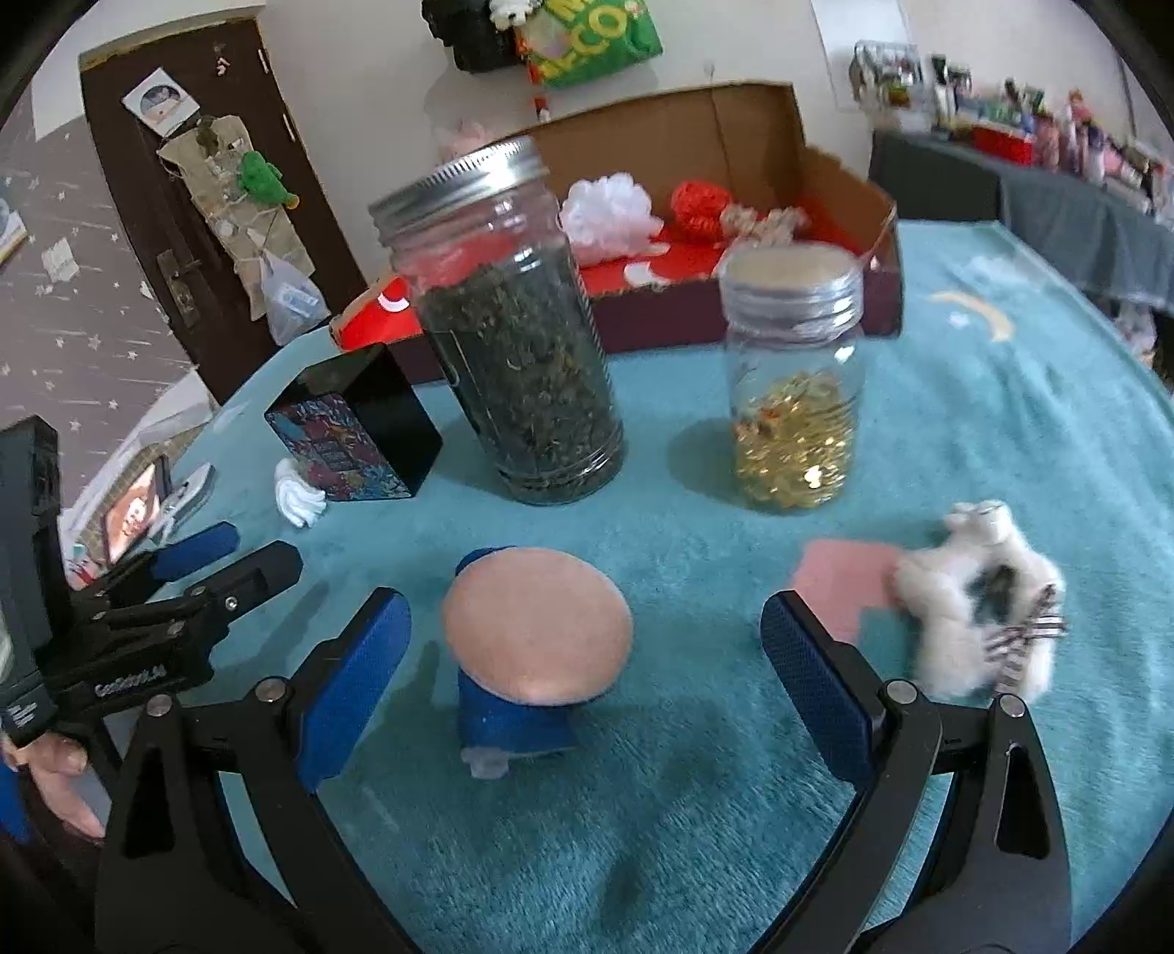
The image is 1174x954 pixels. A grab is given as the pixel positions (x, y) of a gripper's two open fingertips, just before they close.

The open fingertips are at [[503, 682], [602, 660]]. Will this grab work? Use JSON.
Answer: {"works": false, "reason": "too_narrow"}

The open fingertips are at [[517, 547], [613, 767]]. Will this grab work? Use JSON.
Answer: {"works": false, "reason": "blocked"}

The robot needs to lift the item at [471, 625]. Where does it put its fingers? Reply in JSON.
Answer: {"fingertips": [[441, 669], [674, 631]]}

